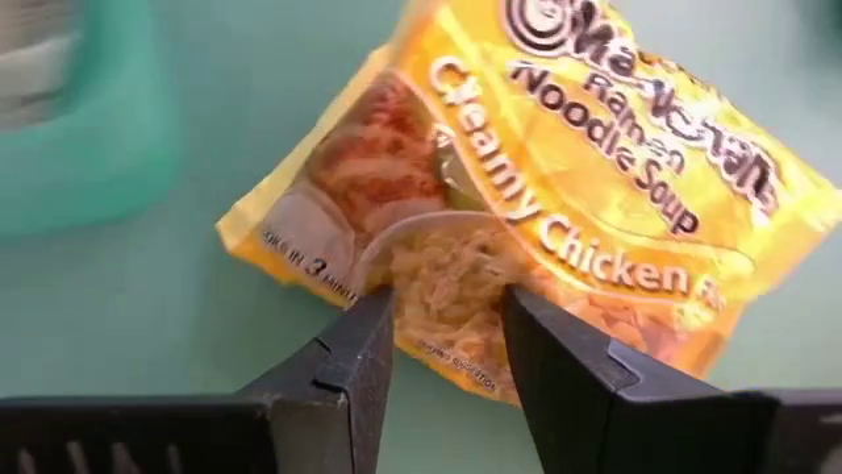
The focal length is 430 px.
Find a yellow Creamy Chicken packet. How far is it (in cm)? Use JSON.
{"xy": [521, 156], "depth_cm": 9.9}
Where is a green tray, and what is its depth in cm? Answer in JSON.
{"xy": [88, 162], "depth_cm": 11.3}
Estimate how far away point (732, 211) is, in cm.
10.8
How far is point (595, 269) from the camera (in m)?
0.104
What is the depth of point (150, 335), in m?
0.115
